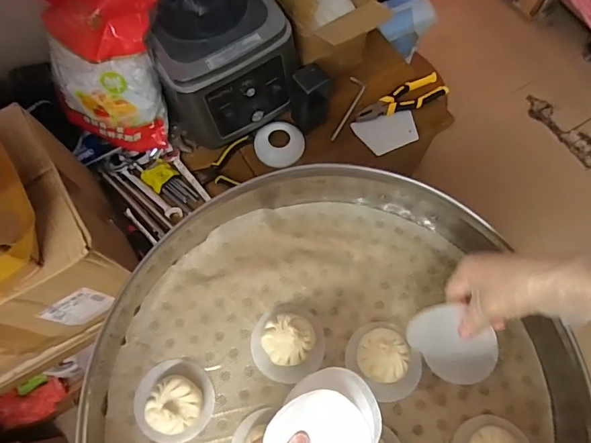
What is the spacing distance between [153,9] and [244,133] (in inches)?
9.69

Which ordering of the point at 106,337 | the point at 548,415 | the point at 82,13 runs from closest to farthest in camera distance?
the point at 106,337 < the point at 548,415 < the point at 82,13

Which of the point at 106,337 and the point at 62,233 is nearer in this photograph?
the point at 106,337

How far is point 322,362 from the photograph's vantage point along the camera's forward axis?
20.76 inches

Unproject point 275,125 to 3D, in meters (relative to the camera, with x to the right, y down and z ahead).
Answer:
(-0.038, -0.180, 0.824)

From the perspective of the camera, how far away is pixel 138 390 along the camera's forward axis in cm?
50.4

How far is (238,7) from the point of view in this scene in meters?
0.67

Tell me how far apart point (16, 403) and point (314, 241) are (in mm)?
931

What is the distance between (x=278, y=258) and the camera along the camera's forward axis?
0.56 meters

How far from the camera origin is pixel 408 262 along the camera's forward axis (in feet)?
1.85

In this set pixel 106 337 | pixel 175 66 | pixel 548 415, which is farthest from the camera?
pixel 175 66

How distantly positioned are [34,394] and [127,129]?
2.479 feet

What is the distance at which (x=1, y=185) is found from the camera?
45.9 cm

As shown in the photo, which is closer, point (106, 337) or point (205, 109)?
point (106, 337)

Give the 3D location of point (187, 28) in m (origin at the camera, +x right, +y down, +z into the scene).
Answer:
(-0.165, -0.296, 0.674)

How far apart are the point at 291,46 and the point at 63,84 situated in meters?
0.38

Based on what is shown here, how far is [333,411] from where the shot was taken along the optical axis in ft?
1.22

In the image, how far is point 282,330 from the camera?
50.3cm

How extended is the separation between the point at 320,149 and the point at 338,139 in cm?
4.1

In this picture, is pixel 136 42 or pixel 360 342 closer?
pixel 360 342

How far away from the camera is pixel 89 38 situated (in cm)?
62.5

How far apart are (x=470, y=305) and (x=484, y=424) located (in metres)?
0.16

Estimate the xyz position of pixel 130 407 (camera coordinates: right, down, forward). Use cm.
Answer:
(-18.7, 21.2, 50.0)
